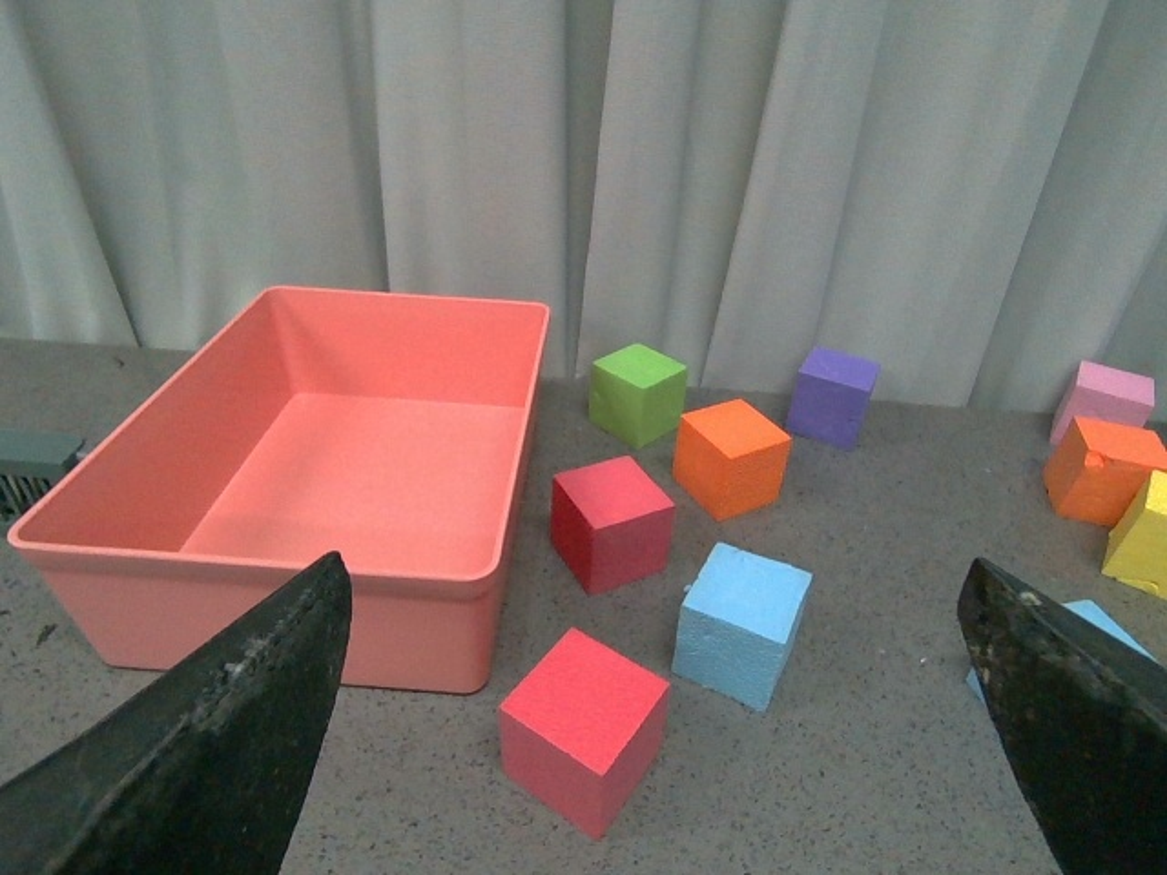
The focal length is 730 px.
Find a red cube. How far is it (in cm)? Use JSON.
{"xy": [580, 720], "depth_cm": 33.2}
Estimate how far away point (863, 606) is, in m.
0.485
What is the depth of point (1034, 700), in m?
0.084
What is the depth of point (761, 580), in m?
0.416
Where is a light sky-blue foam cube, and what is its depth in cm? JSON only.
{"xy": [739, 620], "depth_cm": 38.8}
